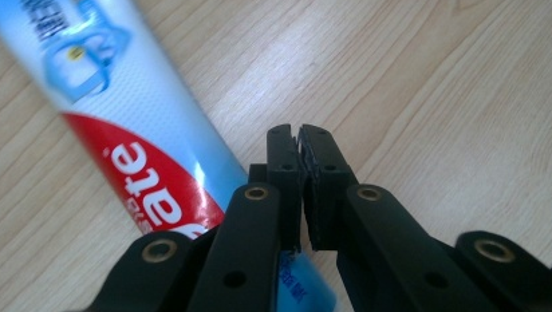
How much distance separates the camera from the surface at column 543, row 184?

That's 5.2 inches.

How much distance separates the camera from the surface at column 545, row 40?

That's 5.9 inches.

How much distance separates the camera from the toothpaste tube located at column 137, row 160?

That's 3.9 inches.

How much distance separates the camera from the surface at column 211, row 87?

That's 5.1 inches.

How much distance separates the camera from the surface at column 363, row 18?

That's 5.6 inches.

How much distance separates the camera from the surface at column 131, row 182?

That's 3.9 inches.

